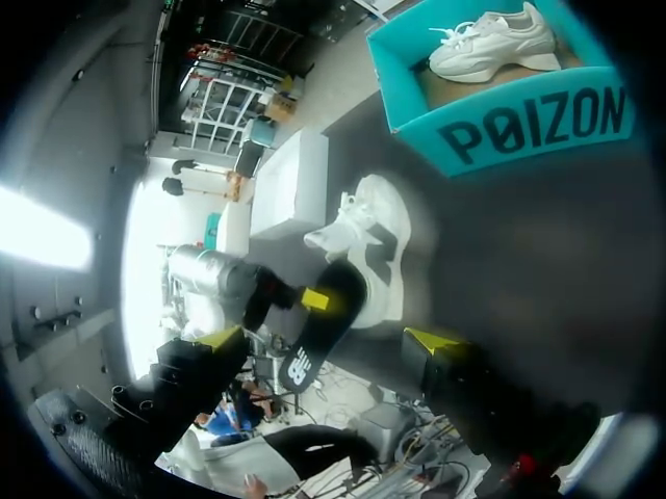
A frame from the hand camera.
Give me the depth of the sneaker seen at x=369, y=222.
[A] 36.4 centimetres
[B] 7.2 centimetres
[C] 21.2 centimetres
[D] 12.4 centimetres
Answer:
[A]
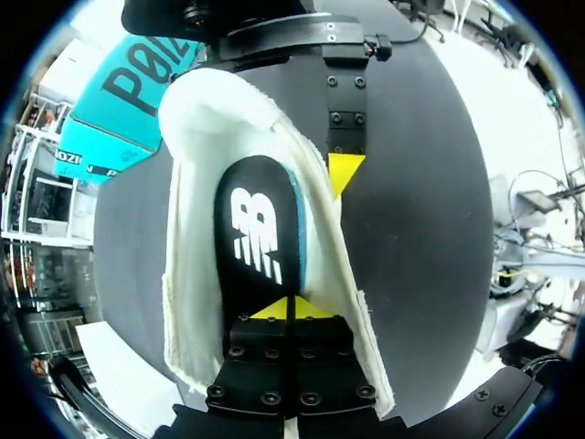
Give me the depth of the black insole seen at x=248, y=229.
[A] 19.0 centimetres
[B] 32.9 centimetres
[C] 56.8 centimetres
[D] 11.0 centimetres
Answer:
[D]
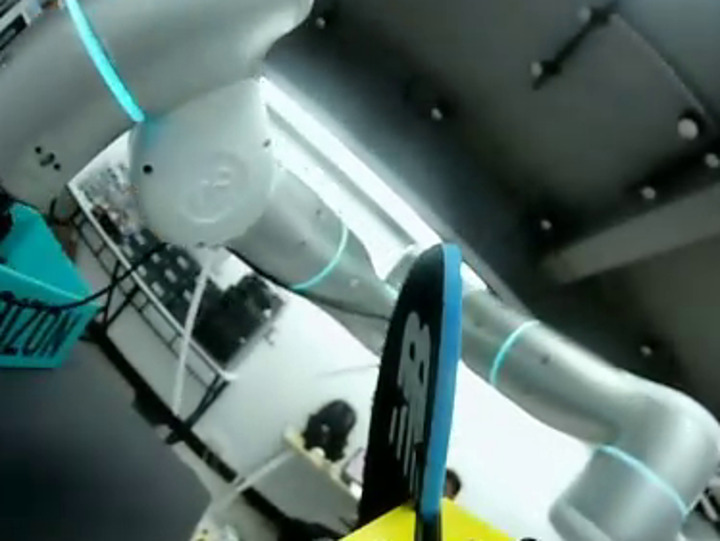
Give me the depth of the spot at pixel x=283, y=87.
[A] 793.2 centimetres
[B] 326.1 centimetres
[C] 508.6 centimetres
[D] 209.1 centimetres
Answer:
[B]
